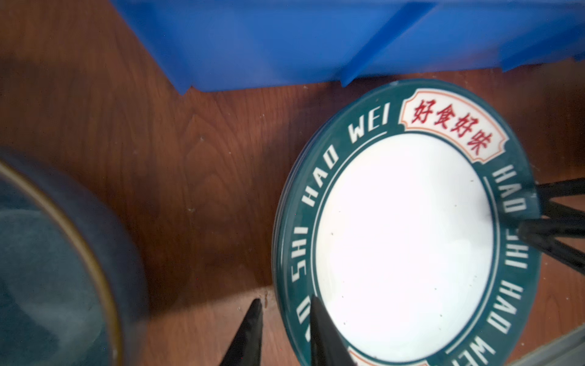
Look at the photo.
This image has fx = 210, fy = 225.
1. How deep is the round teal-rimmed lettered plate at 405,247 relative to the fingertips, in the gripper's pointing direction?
5 cm.
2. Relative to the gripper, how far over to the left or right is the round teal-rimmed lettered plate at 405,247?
Right: 9 cm.
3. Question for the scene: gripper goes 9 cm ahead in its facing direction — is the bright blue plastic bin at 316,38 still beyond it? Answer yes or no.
No.
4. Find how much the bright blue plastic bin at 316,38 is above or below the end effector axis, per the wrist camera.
Up: 10 cm.
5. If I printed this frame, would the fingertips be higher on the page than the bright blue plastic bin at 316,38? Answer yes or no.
No.
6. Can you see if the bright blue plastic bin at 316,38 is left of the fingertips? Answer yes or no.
No.
